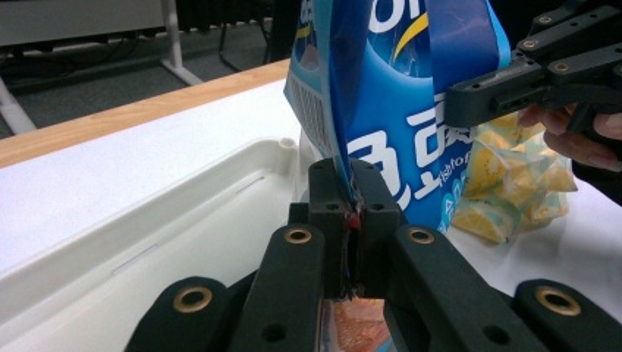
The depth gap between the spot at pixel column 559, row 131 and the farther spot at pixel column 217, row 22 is two hundred nine centimetres.
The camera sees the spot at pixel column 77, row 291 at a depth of twenty-one centimetres.
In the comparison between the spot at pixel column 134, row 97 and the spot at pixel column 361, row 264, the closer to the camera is the spot at pixel column 361, row 264.
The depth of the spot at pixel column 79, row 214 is twenty-six centimetres.
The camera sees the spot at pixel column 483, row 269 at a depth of twenty-eight centimetres.
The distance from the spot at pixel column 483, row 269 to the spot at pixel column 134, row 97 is one hundred sixty-five centimetres.
